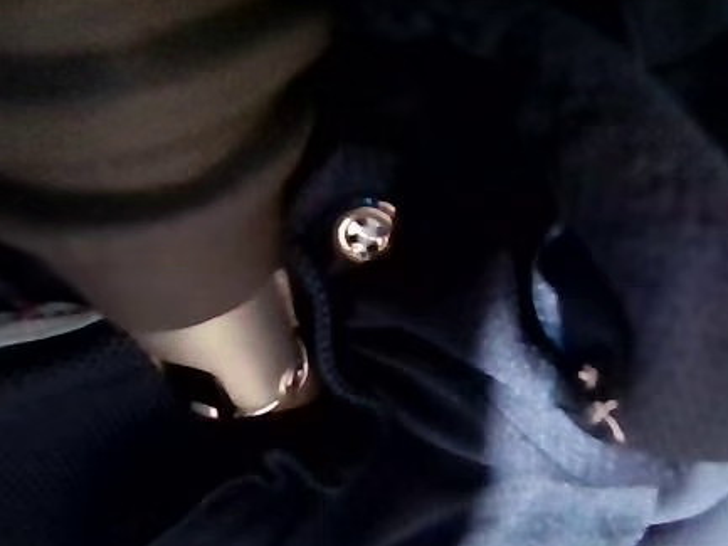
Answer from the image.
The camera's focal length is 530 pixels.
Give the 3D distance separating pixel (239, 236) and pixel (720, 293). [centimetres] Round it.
About 6 centimetres.
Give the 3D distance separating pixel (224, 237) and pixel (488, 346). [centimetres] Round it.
About 4 centimetres.
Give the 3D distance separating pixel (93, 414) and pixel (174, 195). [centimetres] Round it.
About 5 centimetres.
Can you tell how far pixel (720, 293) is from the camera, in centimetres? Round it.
Close to 7 centimetres.
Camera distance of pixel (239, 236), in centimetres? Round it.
I'd estimate 7 centimetres.
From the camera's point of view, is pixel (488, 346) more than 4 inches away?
No
